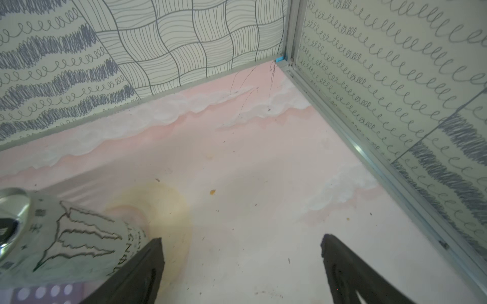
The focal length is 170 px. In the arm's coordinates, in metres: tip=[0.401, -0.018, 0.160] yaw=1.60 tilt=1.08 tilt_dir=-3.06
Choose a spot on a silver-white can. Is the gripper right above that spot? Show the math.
Silver-white can: pixel (66, 242)
Spot straight below the gripper: (251, 263)
Offset right in the image ≈ -0.133 m
Offset up in the image ≈ 0.005 m
Image right, in the arm's axes = (cos(yaw), sin(yaw)) = (cos(1.60), sin(1.60)) = (-0.029, 1.000)
Image up, in the arm's axes = (-sin(yaw), cos(yaw)) = (-1.000, -0.029)
Move = offset right · image right + offset up · image up = -0.133 · (-0.029, 1.000) + 0.005 · (-1.000, -0.029) = (-0.001, -0.133) m
Goal = tip + move = (0.401, -0.018) + (-0.001, -0.133) = (0.400, -0.151) m
Length of the move = √((-0.001)² + (-0.133)²) = 0.133 m
Lined up (within 0.02 m)? 0.133 ≥ 0.02, so no
